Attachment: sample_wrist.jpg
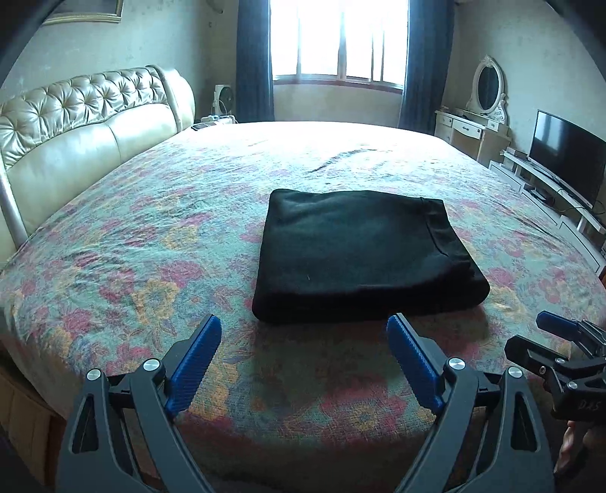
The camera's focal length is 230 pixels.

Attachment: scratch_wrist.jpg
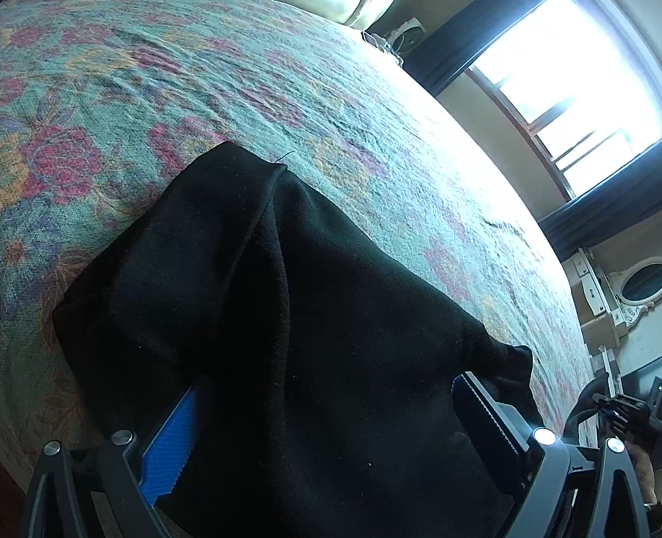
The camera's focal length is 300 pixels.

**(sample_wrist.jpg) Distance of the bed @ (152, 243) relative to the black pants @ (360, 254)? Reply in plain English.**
Best guess: 35.2 cm.

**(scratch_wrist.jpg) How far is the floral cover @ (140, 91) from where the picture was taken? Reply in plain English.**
Looks like 18.4 cm.

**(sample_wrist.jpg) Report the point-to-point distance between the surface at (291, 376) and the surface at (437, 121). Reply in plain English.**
Roughly 349.8 cm in a straight line.

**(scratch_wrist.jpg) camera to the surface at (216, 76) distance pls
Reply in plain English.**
Roughly 25.4 cm.

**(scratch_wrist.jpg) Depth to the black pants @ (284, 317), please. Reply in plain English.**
Roughly 12.5 cm.

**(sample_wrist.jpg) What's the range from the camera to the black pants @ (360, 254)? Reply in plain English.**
About 25.9 cm.

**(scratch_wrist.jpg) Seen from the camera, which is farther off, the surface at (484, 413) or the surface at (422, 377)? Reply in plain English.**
I'd go with the surface at (422, 377).

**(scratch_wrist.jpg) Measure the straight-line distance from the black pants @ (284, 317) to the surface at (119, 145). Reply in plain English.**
Estimated: 17.0 cm.

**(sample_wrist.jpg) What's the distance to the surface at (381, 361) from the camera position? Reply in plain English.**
It's roughly 20.5 cm from the lens.

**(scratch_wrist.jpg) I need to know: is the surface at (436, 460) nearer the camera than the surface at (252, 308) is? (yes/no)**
No.

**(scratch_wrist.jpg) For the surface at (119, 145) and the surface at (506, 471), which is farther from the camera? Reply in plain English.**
The surface at (119, 145) is deeper.

